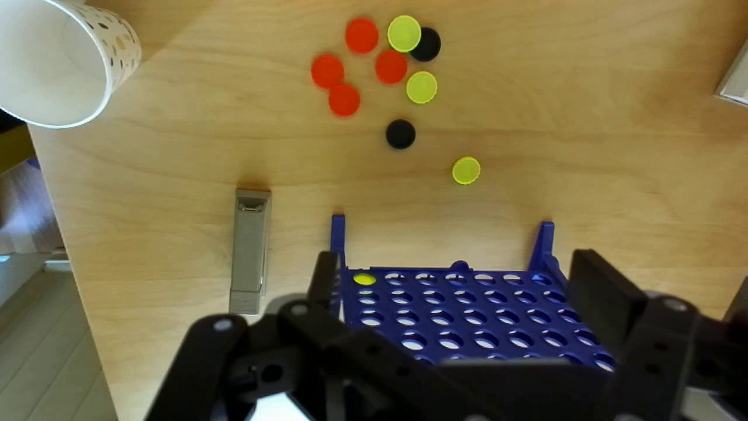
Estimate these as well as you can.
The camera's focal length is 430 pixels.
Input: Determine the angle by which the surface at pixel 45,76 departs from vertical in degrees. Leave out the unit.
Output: 2
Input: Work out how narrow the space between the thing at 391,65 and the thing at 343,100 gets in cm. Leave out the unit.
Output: 2.5
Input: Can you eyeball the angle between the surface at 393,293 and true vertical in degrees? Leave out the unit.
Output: 1
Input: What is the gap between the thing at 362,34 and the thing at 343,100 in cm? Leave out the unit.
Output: 3.2
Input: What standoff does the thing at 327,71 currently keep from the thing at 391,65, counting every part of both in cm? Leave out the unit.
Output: 3.3
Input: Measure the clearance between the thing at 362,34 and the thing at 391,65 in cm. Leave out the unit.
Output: 1.0
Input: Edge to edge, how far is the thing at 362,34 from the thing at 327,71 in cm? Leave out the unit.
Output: 1.6
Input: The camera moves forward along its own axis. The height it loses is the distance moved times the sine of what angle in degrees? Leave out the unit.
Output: 61
